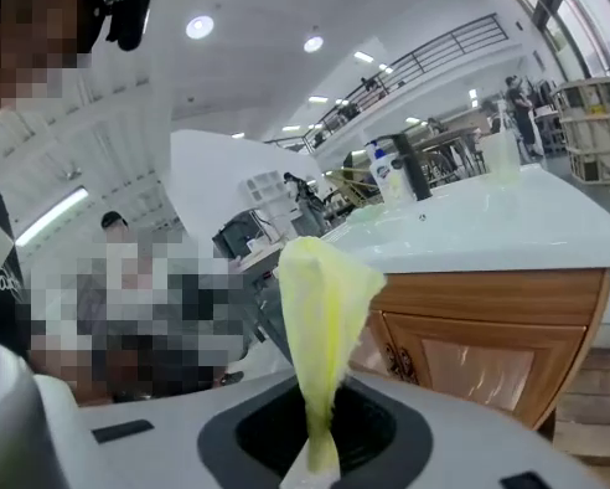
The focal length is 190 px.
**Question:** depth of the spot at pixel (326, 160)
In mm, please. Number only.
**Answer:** 6107

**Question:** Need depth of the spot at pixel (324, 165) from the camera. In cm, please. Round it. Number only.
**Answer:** 618

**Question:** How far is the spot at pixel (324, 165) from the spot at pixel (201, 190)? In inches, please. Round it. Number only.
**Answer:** 164

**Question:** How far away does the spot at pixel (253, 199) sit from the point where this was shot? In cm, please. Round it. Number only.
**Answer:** 396

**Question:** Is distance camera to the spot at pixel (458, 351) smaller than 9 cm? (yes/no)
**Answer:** no

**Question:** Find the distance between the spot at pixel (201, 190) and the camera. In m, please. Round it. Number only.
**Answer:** 3.29

